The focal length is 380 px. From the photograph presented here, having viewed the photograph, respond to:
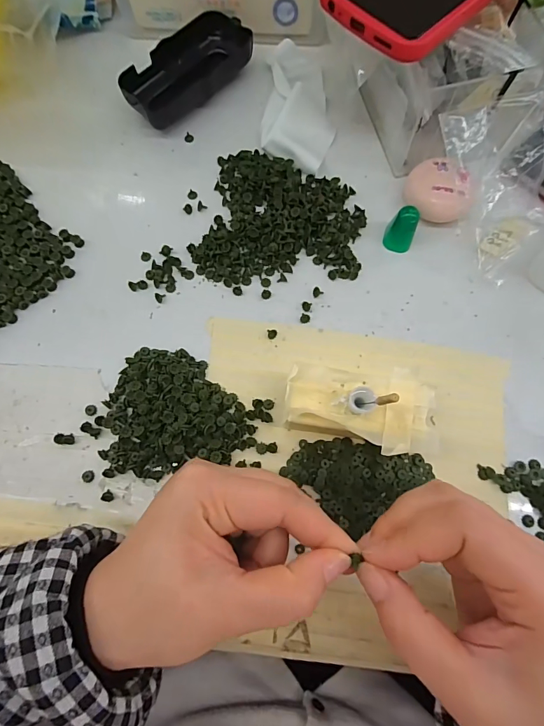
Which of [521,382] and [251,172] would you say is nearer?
[521,382]

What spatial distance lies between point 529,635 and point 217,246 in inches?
10.49

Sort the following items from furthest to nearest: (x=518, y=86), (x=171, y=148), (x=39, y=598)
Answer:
(x=171, y=148)
(x=518, y=86)
(x=39, y=598)

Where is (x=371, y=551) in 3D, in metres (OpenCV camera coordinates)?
(0.043, 0.081, 0.161)

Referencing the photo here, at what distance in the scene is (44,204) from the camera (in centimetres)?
29.3

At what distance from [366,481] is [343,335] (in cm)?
9.8

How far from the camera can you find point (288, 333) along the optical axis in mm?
264

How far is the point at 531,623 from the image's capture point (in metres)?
0.139

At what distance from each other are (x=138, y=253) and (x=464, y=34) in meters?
0.260

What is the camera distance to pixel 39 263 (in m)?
0.274

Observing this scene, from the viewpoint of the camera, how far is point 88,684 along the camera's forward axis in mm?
137

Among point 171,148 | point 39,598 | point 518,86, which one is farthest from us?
point 171,148

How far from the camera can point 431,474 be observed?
9.27 inches

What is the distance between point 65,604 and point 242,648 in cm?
11.3

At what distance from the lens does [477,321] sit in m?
0.265

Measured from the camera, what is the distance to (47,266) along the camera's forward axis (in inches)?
10.83

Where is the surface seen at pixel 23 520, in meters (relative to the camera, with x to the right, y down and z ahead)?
(-0.151, 0.096, 0.228)

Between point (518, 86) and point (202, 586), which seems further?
point (518, 86)

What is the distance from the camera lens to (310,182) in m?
0.298

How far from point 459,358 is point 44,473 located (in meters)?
0.282

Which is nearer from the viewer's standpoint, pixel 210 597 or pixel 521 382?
pixel 210 597

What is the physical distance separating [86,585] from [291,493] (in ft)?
0.311

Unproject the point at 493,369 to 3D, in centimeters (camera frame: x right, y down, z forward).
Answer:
(14.8, 0.4, 25.5)
